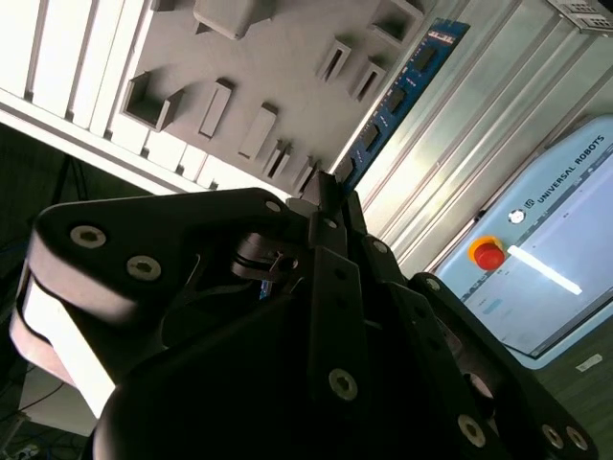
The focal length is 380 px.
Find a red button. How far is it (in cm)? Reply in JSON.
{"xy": [488, 254], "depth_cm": 39.9}
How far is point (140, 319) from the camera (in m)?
0.07
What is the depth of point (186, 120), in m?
0.38
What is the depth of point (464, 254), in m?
0.42
